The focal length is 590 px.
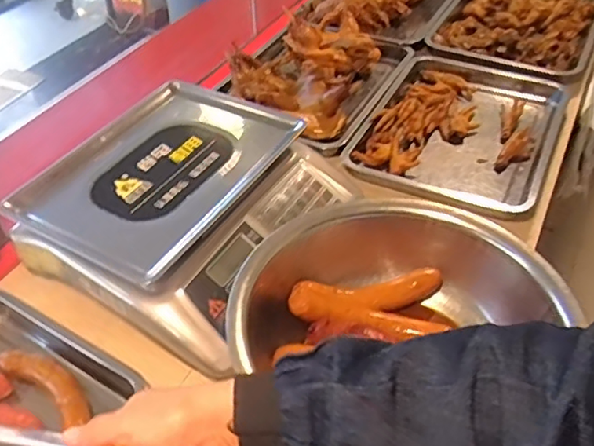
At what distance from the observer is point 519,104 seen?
1.06 metres

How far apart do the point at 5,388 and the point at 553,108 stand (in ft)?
3.16

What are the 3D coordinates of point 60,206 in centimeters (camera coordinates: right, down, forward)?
(-28.7, -2.0, 69.6)

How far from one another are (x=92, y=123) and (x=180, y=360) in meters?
0.46

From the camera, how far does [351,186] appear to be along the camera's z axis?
2.807ft

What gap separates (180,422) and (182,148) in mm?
454

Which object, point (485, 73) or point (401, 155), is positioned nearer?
point (401, 155)

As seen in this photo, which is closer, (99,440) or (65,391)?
(99,440)

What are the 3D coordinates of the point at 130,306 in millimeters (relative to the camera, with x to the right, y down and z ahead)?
(-186, 93, 648)

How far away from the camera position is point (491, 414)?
0.36m

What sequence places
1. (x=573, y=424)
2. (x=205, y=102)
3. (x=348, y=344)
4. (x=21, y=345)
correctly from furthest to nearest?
(x=205, y=102) → (x=21, y=345) → (x=348, y=344) → (x=573, y=424)

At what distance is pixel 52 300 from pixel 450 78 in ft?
2.58

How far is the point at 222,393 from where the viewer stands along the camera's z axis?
0.40 metres

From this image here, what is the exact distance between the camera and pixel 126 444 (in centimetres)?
40.6

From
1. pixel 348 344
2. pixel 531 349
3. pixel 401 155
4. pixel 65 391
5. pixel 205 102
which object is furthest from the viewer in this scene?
pixel 401 155

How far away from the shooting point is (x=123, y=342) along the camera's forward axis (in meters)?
0.69

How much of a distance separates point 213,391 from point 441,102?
775 millimetres

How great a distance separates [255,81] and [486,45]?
48.1cm

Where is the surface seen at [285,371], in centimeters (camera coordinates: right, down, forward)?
(-0.9, 10.0, 39.8)

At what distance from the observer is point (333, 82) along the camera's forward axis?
3.302 ft

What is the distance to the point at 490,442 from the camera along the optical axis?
14.01 inches

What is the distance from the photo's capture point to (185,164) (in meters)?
0.77
